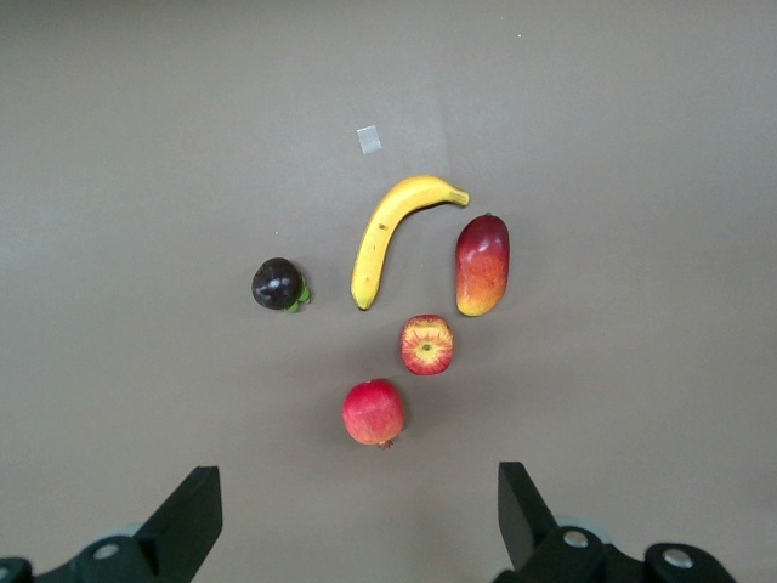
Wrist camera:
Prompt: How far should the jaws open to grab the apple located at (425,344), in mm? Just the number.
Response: 61

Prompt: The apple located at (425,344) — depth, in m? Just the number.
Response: 0.550

